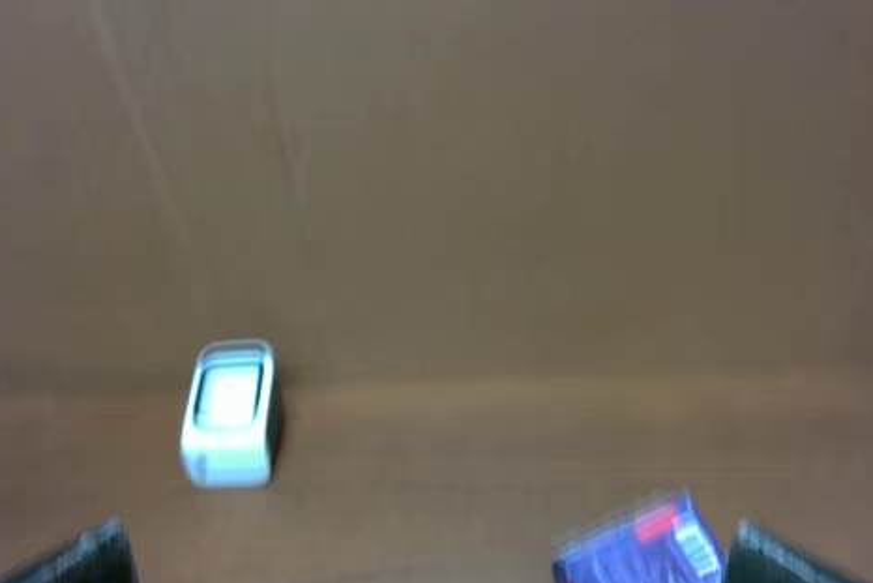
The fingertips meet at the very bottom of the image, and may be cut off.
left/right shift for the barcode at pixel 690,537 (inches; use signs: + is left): -7.8
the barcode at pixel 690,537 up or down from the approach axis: down
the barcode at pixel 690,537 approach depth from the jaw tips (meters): 0.280
